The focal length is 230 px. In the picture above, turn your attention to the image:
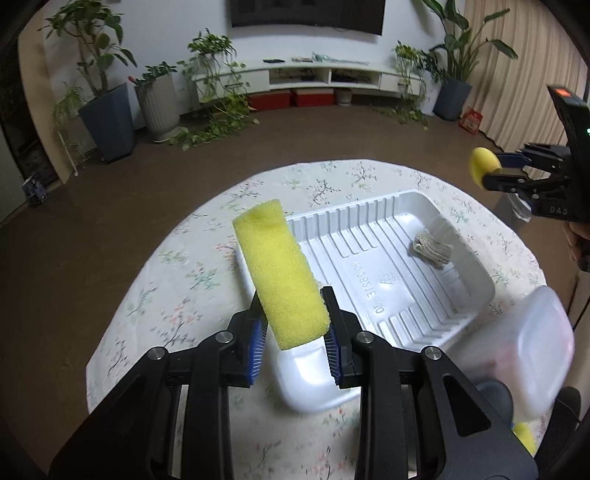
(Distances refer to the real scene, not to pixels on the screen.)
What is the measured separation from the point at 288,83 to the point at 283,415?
186.7cm

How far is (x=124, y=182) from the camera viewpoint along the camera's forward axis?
1.11 m

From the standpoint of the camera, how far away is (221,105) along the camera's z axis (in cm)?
134.8

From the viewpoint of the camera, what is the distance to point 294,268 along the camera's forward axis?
0.10 meters

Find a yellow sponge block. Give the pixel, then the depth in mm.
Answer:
(278, 270), 94 mm

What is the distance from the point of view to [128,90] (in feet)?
3.65

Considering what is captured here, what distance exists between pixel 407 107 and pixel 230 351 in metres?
2.47

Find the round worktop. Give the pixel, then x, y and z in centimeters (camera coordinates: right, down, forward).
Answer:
(206, 255), at (-10.3, 2.3, 25.6)

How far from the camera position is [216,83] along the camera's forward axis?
1178 millimetres

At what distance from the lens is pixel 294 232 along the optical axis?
0.861 feet

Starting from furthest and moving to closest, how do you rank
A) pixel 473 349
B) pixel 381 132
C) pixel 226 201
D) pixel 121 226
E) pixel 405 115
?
1. pixel 405 115
2. pixel 381 132
3. pixel 121 226
4. pixel 226 201
5. pixel 473 349

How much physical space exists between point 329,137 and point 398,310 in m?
1.36

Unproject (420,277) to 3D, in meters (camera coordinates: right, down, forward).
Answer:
(0.155, 0.049, 0.243)

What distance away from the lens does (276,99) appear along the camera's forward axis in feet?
5.11

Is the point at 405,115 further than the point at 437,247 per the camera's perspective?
Yes

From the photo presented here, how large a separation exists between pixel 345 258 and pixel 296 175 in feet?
0.53

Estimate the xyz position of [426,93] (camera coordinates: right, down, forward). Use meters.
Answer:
(1.314, -1.413, 1.643)

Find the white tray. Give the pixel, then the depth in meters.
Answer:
[372,236], 0.280 meters

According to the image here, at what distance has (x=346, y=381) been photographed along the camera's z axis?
6.4 centimetres

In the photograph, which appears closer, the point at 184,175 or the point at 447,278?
the point at 447,278
